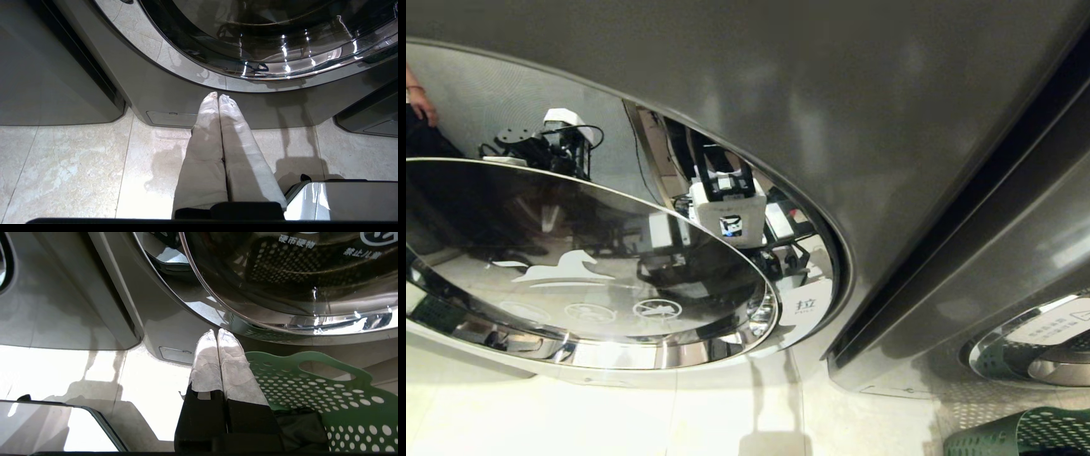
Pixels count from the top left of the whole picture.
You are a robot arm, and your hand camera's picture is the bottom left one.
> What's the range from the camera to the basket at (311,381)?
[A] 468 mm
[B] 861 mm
A
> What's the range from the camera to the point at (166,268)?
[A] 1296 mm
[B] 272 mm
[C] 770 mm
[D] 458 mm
B
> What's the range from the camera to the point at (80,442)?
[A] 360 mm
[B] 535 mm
A
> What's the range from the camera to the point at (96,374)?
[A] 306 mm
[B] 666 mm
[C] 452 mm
B
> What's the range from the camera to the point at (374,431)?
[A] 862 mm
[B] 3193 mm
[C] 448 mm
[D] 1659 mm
C
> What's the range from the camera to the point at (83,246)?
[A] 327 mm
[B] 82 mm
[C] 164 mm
A
